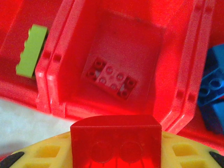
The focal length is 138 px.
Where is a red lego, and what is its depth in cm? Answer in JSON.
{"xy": [115, 138], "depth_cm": 6.5}
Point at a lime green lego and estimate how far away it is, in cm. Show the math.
Location: (32, 50)
Edge pixels: (24, 76), (40, 25)
Size in the image = sqrt((40 - 24)^2 + (76 - 25)^2) = 53 px
Actual size: about 6.6 cm
Depth = focal length * actual size / size in the image = 138 * 6.6 / 53 = 17.2 cm
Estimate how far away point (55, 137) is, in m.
0.078
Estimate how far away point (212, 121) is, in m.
0.176
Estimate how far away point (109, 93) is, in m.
0.178
